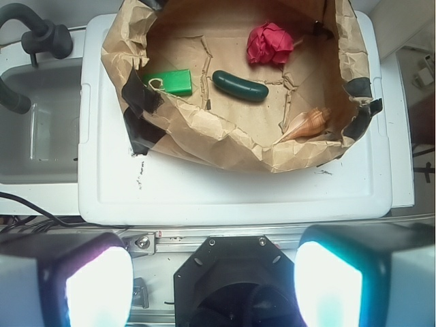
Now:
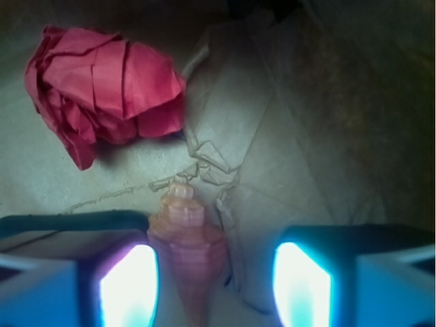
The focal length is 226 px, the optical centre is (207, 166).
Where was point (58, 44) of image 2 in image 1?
[268, 25]
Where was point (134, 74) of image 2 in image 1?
[284, 40]
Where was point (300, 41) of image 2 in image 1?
[336, 49]
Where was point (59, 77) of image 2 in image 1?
[266, 34]
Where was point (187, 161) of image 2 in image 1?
[280, 78]
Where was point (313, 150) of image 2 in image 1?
[328, 90]
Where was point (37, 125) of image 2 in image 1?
[234, 48]
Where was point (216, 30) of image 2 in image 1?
[307, 37]
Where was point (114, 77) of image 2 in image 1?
[279, 38]
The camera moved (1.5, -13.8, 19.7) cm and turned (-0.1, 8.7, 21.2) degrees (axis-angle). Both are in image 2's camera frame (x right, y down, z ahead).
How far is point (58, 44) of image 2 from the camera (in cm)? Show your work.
Match in image 1: (268, 25)
Lens distortion: too large to triangulate
Estimated depth ≈ 6.5 cm
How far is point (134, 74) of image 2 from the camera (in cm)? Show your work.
Match in image 1: (284, 40)
Lens distortion: too large to triangulate
Estimated depth ≈ 6.9 cm
